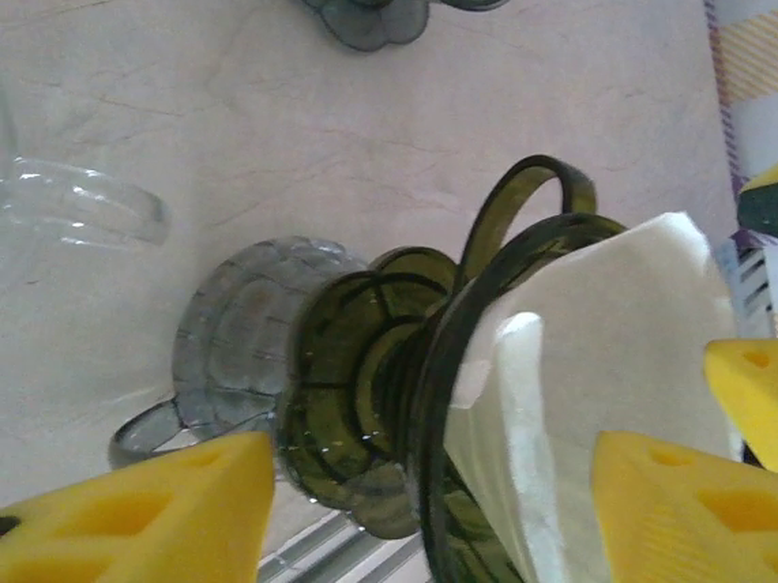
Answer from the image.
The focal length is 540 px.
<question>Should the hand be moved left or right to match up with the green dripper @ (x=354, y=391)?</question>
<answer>Left.</answer>
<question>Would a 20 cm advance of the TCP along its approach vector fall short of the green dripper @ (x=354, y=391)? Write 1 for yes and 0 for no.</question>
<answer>0</answer>
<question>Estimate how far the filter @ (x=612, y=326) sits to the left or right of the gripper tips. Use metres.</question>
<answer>0.039 m to the right.</answer>
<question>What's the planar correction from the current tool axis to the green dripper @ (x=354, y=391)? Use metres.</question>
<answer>0.024 m to the left, 0.040 m down.</answer>
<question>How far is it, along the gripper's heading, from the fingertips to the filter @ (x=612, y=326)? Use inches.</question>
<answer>1.2 in.</answer>
